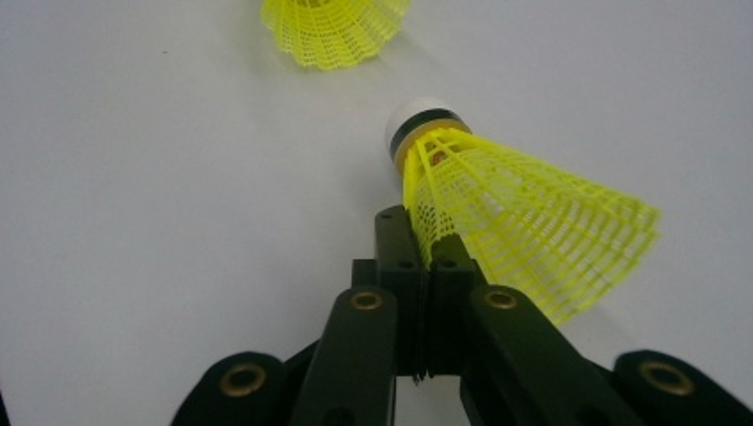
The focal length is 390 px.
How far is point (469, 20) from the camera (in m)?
0.214
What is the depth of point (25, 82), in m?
0.150
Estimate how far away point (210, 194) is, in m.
0.136
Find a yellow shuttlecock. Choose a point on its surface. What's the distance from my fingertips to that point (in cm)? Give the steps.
Where the fingertips would meet: pixel (406, 235), depth ≈ 11.2 cm
Yellow shuttlecock: pixel (332, 32), depth ≈ 18.4 cm
Forward = object depth − fingertip depth = 18.4 − 11.2 = 7.2 cm
Right of the fingertips ≈ -2.9 cm
Down from the fingertips ≈ -9.3 cm
Distance = √(forward² + right² + down²) = √(7.2² + (-2.9)² + (-9.3)²) = 12.1 cm
